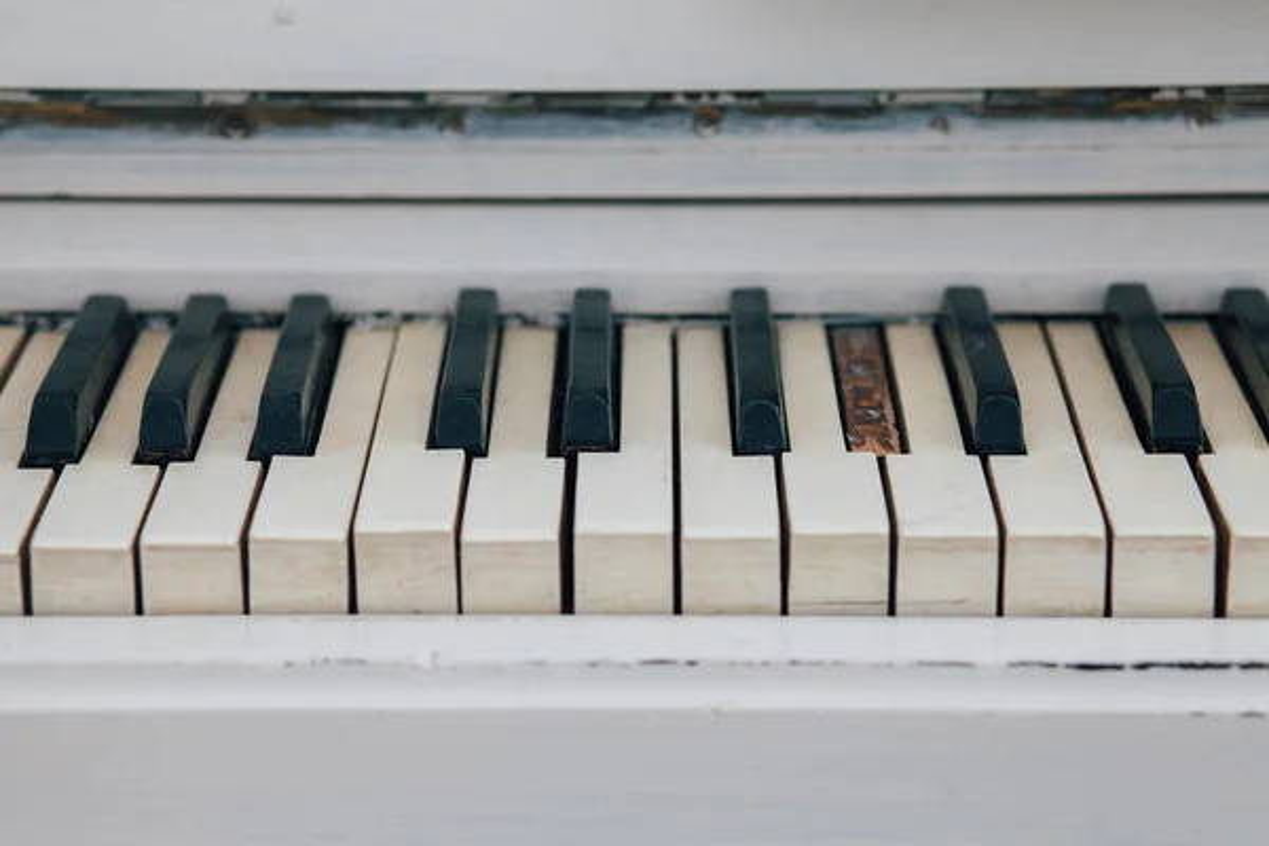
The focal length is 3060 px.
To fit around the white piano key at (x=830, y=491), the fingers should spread 0.8 inches.
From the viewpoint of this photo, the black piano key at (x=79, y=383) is 28.3 inches away.
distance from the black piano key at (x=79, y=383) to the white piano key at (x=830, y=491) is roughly 7.1 inches
